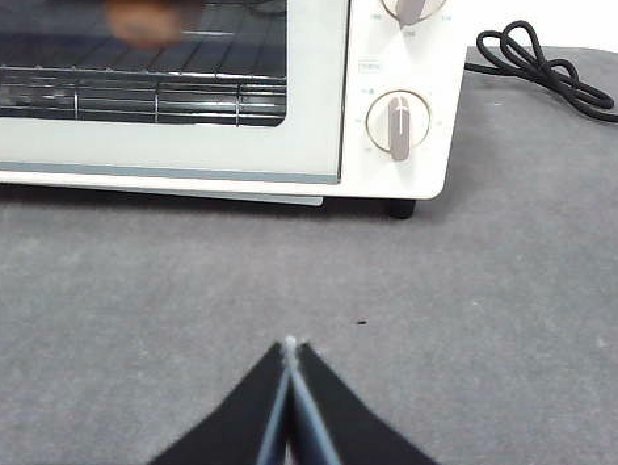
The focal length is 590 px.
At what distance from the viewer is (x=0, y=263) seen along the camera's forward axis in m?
0.343

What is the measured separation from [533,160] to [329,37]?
243 mm

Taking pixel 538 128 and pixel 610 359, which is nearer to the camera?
pixel 610 359

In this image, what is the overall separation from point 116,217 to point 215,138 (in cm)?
9.1

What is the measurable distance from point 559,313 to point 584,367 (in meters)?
0.040

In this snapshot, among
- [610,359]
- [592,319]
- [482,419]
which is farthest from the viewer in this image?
[592,319]

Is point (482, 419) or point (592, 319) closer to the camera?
point (482, 419)

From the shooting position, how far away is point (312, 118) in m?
0.348

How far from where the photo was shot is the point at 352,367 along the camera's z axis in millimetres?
288

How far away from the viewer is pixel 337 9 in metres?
0.314

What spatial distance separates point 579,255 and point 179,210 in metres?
0.260

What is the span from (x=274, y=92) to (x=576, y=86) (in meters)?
0.393

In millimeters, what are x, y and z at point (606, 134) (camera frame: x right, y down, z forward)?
(265, -87, 537)

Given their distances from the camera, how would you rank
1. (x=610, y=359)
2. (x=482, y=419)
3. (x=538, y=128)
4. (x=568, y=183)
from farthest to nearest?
1. (x=538, y=128)
2. (x=568, y=183)
3. (x=610, y=359)
4. (x=482, y=419)

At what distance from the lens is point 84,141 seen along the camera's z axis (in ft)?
1.183

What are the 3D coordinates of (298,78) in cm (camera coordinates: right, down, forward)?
(-0.6, -8.7, 33.5)

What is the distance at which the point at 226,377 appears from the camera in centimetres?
27.8

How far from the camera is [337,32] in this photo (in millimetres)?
320

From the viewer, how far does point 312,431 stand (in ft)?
0.312

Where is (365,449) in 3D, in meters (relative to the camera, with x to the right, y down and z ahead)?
(0.008, 0.031, 0.085)

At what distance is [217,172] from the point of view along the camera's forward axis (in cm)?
36.9

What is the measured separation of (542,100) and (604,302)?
1.049 ft

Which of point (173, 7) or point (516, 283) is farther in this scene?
point (516, 283)
